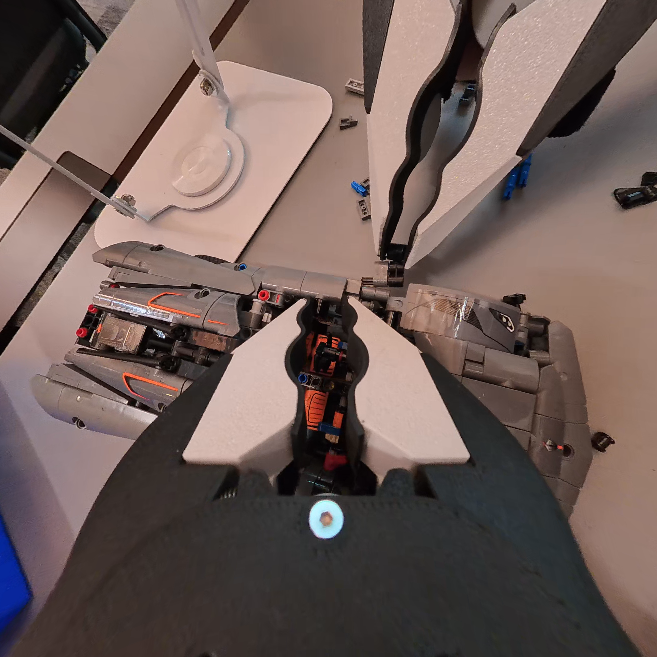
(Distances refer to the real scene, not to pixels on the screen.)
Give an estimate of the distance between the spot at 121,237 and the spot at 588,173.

about 0.375 metres

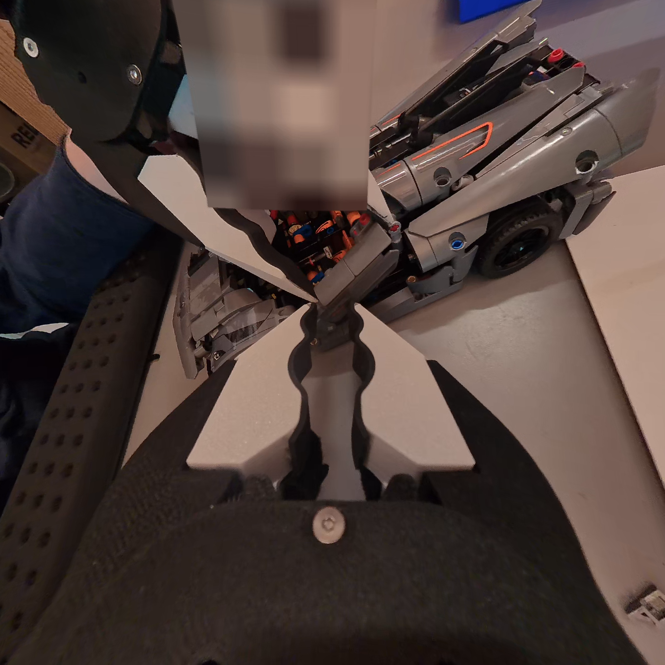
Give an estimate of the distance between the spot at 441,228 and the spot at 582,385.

about 0.104 metres

